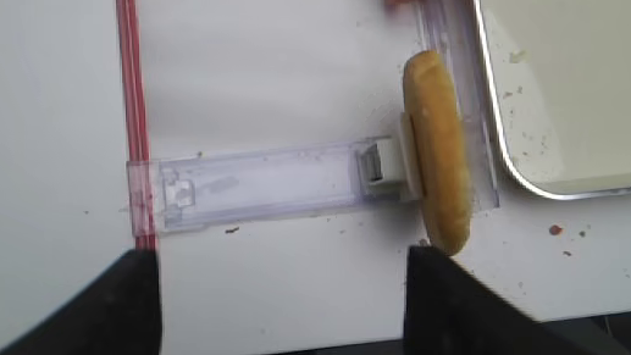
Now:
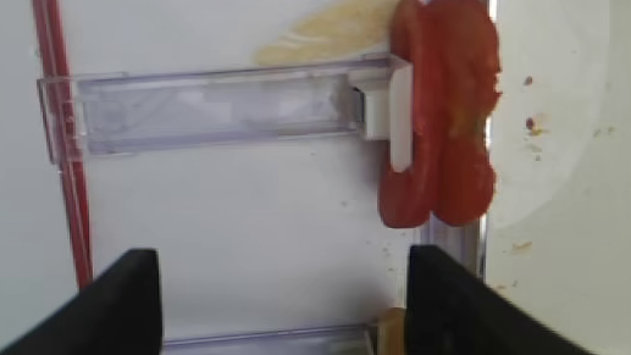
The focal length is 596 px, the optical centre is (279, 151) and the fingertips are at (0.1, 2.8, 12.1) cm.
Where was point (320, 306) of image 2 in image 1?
[346, 122]
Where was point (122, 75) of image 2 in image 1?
out of view
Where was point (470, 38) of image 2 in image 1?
out of view
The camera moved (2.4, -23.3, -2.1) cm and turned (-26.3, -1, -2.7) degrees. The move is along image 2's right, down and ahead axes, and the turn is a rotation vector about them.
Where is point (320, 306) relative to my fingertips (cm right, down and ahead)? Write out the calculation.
In image 1: (346, 122)
Lens distortion: small
Corrected for the turn = (346, 122) rotated by (26.3, 1, 2.7) degrees = (376, -177)
Shift in y = -177 - 306 = -483 px
Pixels from centre = -177 - 151 = -328 px
Depth = (focal length * move down - pixels from centre * move ahead) / shift = (596 * (-23.3) - (-328) * (-2.1)) / (-483) = (-13886.8 - 688.8) / (-483) = -14575.6 / (-483) = 30.2 cm
Right of the camera = (x - centre x) * depth / focal length = (320 - 279) * 30.2 / 596 = 2.1 cm
Down from the camera = (y - centre y) * depth / focal length = (306 - 151) * 30.2 / 596 = 7.9 cm
Offset = (right, down, depth) - fingertips = (2.1, 7.9, 30.2) - (0.1, 2.8, 12.1) = (2.0, 5.1, 18.1) cm
Between the fingers? no
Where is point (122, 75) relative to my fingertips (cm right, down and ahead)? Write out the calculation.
In image 1: out of view, so can't triangulate
Depth ~ 26.5 cm
Right of the camera = (x - centre x) * depth / focal length = (122 - 279) * 26.5 / 596 = -7.0 cm
Down from the camera = (y - centre y) * depth / focal length = (75 - 151) * 26.5 / 596 = -3.4 cm
Offset = (right, down, depth) - fingertips = (-7.0, -3.4, 26.5) - (0.1, 2.8, 12.1) = (-7.1, -6.2, 14.4) cm
Between the fingers? no
